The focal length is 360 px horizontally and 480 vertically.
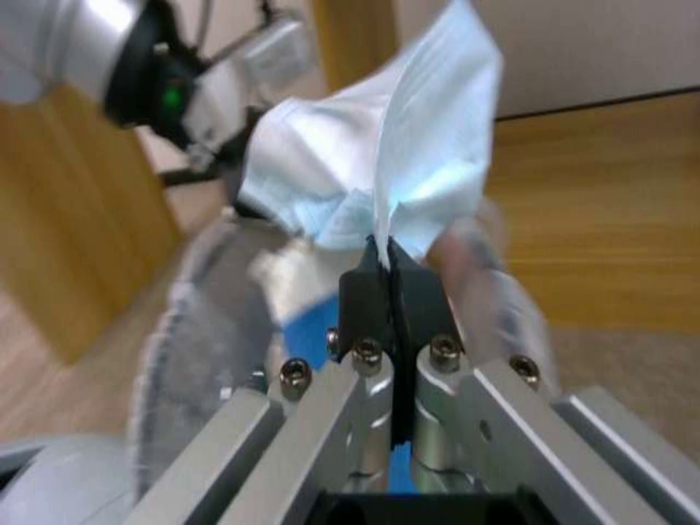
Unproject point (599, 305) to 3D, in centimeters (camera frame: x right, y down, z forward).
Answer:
(34.9, 4.7, 49.6)

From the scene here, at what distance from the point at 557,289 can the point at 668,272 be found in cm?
12.6

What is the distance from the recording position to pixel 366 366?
9.1 cm

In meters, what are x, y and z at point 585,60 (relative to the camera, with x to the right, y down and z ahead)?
(0.538, -0.341, 0.810)

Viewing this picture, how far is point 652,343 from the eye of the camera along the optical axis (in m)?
0.472

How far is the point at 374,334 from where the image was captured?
4.05 inches

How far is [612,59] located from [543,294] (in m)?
0.564

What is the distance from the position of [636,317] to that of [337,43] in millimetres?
487

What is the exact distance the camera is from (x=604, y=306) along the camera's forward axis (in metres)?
0.494

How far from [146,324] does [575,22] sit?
104.2cm

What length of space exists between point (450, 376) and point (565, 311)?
513 millimetres

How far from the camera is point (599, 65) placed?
2.649 ft

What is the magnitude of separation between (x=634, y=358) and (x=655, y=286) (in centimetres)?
7.6

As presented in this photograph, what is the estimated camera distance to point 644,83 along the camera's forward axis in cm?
80.4

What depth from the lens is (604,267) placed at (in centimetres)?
47.6

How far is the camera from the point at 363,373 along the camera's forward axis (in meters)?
0.091

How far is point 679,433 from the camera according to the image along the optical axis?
1.298 feet

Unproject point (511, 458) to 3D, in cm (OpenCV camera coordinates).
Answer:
(3.2, 2.9, 7.0)
